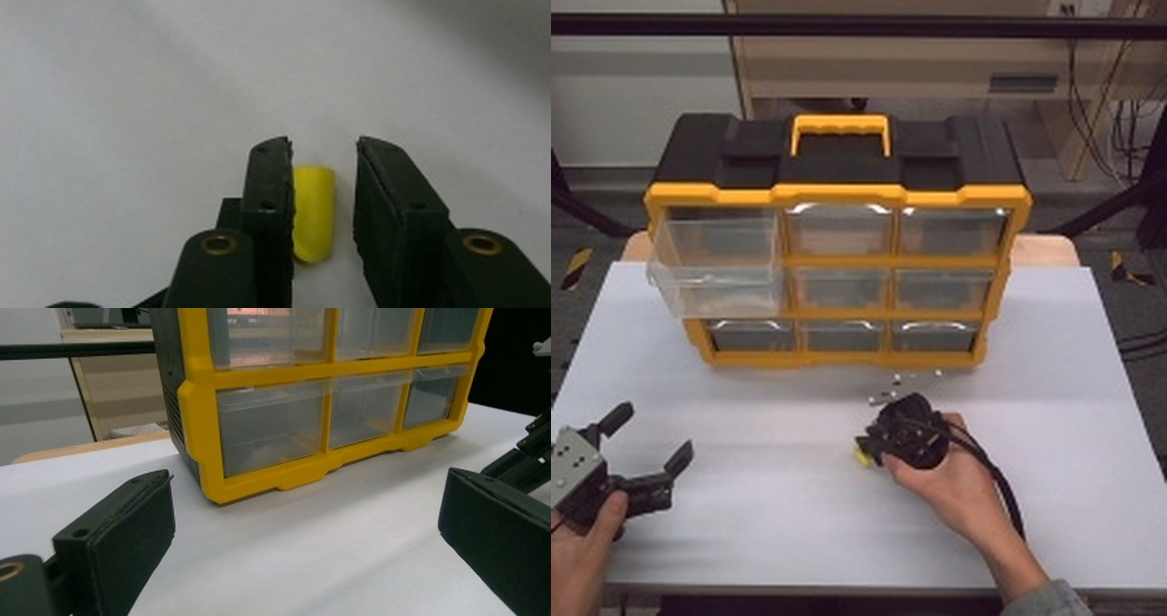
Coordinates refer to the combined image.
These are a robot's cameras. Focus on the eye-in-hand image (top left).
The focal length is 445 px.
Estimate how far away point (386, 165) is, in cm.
8.6
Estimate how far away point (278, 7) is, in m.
0.15
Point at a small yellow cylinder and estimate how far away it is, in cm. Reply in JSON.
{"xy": [313, 213], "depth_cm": 9.8}
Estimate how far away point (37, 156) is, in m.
0.14
